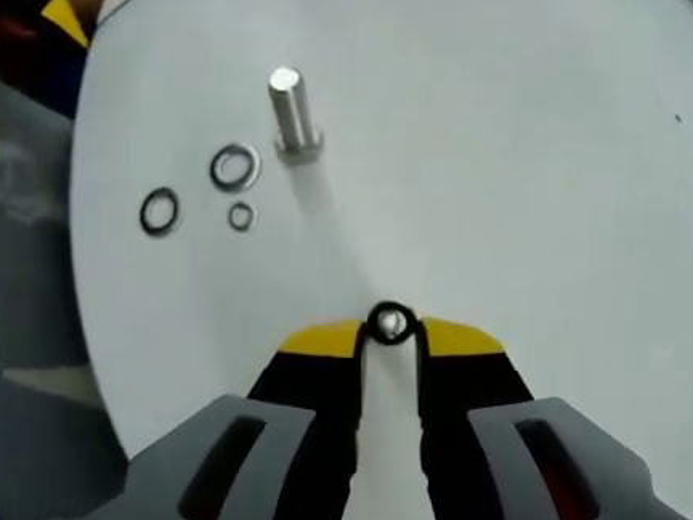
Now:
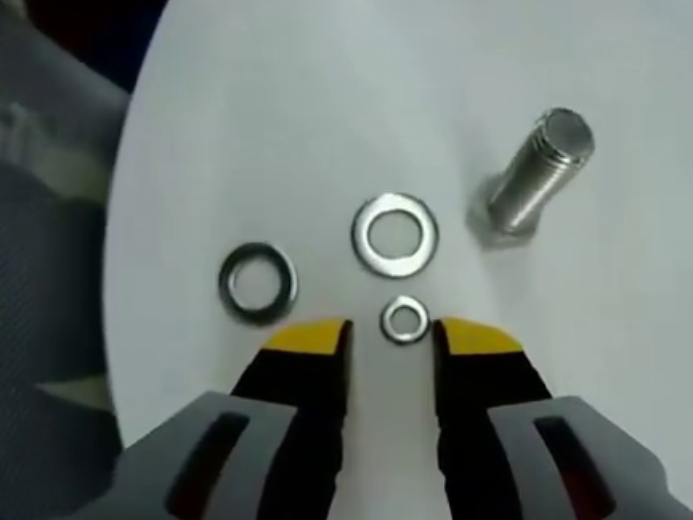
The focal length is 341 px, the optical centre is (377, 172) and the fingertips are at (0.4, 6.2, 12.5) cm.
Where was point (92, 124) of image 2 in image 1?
[48, 147]
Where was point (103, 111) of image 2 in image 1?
[55, 137]
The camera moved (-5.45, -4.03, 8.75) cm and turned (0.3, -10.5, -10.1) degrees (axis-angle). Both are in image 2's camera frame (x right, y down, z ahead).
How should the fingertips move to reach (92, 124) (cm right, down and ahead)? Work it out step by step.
Match in image 1: (48, 147)
Lens distortion: too large to triangulate
Estimated depth ≈ 16.2 cm
Right of the camera ≈ -18.6 cm
Down from the camera ≈ -3.1 cm
From the fingertips = (right, down, depth) - fingertips = (-18.6, -3.1, 16.2) - (0.4, 6.2, 12.5) = (-19.0, -9.3, 3.7) cm
Between the fingers? no
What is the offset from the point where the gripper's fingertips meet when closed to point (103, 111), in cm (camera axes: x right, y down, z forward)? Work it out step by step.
Match in image 1: (55, 137)
Lens distortion: too large to triangulate
Estimated depth ≈ 17.1 cm
Right of the camera ≈ -18.4 cm
Down from the camera ≈ -4.1 cm
From the fingertips = (right, down, depth) - fingertips = (-18.4, -4.1, 17.1) - (0.4, 6.2, 12.5) = (-18.8, -10.3, 4.6) cm
Between the fingers? no
